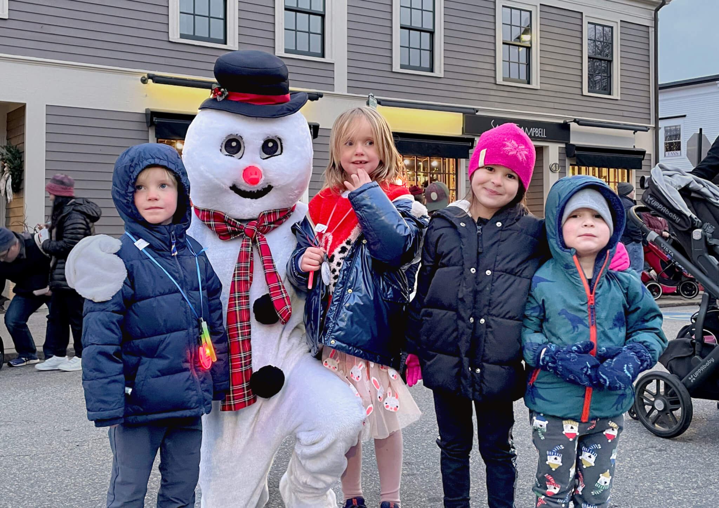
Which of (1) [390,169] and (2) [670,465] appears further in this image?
(2) [670,465]

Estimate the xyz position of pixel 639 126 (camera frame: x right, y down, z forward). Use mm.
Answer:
(7068, -3235, 16828)

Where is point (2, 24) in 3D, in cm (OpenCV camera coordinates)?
(-529, -341, 988)

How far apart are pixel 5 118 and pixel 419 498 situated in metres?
10.7

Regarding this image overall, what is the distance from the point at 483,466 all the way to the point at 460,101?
36.8 feet

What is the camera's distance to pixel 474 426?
17.6ft

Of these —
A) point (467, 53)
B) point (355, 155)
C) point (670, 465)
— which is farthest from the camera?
point (467, 53)

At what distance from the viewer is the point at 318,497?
2869 millimetres

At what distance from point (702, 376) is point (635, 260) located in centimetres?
605

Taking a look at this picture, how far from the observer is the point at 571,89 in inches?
626

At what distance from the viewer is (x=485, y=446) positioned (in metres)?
2.88

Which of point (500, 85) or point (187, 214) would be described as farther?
point (500, 85)

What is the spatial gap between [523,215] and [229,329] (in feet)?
4.56

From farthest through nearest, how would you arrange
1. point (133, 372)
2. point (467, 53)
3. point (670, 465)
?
point (467, 53) > point (670, 465) > point (133, 372)

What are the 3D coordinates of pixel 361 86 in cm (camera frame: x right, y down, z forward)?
(4, -328, 1301)

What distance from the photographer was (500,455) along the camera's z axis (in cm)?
285

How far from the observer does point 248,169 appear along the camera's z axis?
2.94 m

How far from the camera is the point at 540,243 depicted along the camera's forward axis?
2914 mm

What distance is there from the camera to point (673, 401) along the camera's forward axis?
4.61m

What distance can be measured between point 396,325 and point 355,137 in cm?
88

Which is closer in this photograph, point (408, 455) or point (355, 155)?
point (355, 155)

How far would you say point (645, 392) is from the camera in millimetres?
4816

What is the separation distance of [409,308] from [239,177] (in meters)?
0.96
